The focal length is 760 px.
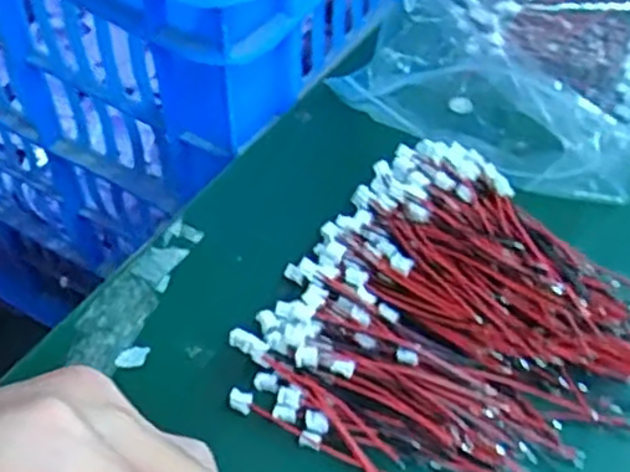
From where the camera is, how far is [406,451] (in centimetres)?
24.0

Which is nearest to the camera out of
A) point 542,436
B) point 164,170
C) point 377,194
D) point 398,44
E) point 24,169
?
point 542,436

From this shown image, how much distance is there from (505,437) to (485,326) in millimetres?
36

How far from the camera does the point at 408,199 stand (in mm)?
275

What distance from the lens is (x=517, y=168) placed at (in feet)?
0.97

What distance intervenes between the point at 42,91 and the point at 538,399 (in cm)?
29.7

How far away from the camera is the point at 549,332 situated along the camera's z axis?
0.805 feet

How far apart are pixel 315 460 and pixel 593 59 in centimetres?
21.3

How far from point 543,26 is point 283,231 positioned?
0.15 m

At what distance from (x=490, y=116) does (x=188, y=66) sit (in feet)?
0.42

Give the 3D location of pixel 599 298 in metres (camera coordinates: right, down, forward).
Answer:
(0.099, 0.022, 0.258)

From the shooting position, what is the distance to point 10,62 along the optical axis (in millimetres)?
398

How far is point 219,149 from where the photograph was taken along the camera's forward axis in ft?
1.15

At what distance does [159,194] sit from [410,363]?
21.5cm

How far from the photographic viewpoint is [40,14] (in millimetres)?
356

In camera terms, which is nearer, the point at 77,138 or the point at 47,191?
the point at 77,138

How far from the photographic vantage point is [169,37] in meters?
0.30

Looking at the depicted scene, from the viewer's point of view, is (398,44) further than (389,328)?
Yes

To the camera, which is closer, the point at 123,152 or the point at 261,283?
the point at 261,283

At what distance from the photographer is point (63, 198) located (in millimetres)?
489

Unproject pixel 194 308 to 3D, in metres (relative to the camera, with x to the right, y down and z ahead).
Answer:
(-0.044, 0.026, 0.279)

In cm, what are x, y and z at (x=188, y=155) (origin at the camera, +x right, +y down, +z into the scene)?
(-6.1, -3.9, 37.0)

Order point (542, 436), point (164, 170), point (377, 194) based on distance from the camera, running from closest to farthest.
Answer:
point (542, 436), point (377, 194), point (164, 170)
